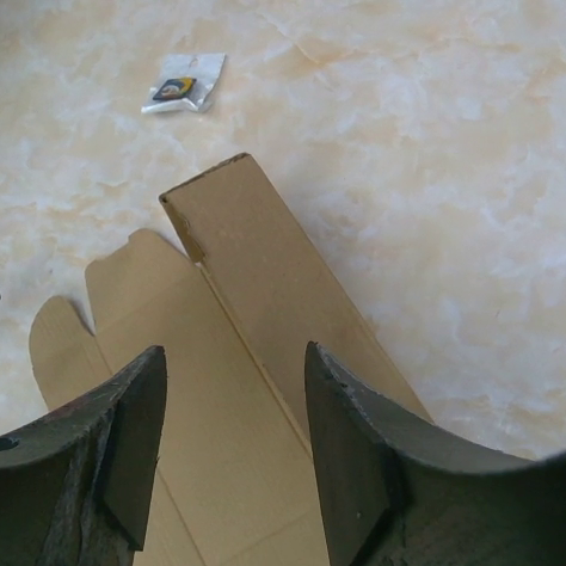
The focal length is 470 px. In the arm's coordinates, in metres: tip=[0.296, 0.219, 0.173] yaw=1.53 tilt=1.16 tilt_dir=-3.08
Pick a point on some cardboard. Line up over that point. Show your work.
Cardboard: at (257, 492)
Spot straight below the gripper: (267, 372)
Gap right in the image ~ -0.024 m
Gap up in the image ~ -0.063 m
Image right, in the arm's axes = (cos(yaw), sin(yaw)) = (cos(1.53), sin(1.53)) = (0.041, 0.999)
Image up, in the arm's axes = (-sin(yaw), cos(yaw)) = (-0.999, 0.041)
Move = gap right * image right + gap up * image up = -0.024 * (0.041, 0.999) + (-0.063) * (-0.999, 0.041) = (0.062, -0.027) m
Goal = tip + move = (0.296, 0.219) + (0.062, -0.027) = (0.358, 0.192) m
Length of the move = sqrt(0.062**2 + (-0.027)**2) = 0.068 m
Already lined up (within 0.02 m)? 0.068 >= 0.02, so no
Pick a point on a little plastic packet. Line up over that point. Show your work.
Little plastic packet: at (189, 77)
Spot straight below the gripper: (267, 372)
Gap right in the image ~ -0.074 m
Gap up in the image ~ 0.236 m
Image right, in the arm's axes = (cos(yaw), sin(yaw)) = (cos(1.53), sin(1.53)) = (0.041, 0.999)
Image up, in the arm's axes = (-sin(yaw), cos(yaw)) = (-0.999, 0.041)
Move = gap right * image right + gap up * image up = -0.074 * (0.041, 0.999) + 0.236 * (-0.999, 0.041) = (-0.239, -0.064) m
Goal = tip + move = (0.296, 0.219) + (-0.239, -0.064) = (0.057, 0.155) m
Length of the move = sqrt((-0.239)**2 + (-0.064)**2) = 0.247 m
Already lined up (within 0.02 m)? 0.247 >= 0.02, so no
